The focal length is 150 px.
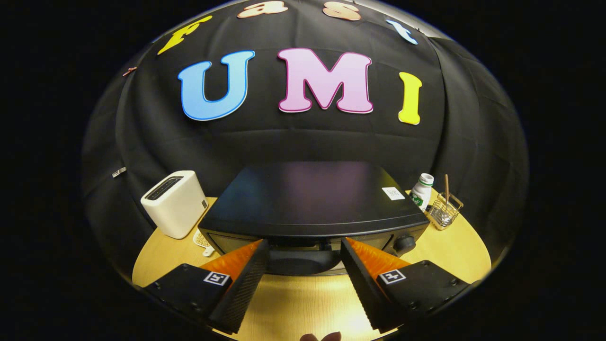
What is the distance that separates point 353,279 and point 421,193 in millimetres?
330

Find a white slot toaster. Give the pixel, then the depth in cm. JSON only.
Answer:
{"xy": [175, 202], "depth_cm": 31.4}

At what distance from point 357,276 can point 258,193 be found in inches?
8.24

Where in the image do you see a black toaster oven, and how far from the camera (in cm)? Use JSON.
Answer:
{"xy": [312, 199], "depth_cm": 23.4}

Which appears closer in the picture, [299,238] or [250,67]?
[299,238]

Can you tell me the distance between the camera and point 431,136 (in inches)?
24.89

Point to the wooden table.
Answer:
(303, 303)

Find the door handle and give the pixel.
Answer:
(303,260)

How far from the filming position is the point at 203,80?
395 mm

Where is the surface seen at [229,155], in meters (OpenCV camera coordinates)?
(-0.332, -0.106, 0.599)

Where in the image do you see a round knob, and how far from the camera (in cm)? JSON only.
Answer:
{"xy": [405, 243], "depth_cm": 17.7}

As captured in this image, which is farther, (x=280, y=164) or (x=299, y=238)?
(x=280, y=164)

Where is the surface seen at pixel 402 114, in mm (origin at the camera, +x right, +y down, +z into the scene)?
(438, -328, 564)

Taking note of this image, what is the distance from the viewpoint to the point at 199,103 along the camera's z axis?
0.450 metres

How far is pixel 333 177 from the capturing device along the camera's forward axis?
11.58 inches

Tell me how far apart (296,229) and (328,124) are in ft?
1.682

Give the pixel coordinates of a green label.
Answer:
[418, 201]

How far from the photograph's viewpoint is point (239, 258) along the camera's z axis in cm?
9.6

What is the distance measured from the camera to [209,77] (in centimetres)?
39.3

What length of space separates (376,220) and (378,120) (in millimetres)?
563

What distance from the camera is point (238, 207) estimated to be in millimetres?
216

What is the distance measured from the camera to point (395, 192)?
24.0 cm

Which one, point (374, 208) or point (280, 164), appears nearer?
point (374, 208)
